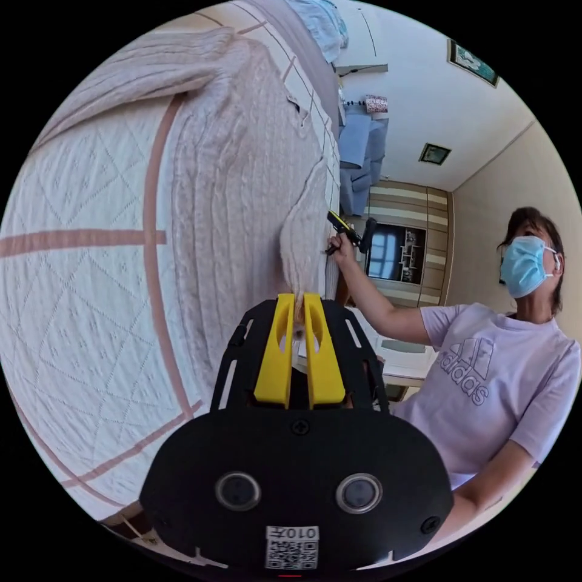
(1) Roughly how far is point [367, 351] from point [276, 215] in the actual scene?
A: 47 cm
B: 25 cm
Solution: B
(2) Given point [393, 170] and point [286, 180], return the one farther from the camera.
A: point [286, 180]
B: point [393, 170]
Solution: B
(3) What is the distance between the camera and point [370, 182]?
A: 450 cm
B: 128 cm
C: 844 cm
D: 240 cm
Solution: D
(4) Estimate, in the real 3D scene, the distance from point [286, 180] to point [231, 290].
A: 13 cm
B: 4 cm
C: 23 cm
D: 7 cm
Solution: C
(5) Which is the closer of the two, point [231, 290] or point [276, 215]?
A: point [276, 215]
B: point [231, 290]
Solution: B
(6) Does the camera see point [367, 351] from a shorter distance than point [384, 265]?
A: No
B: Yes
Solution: B
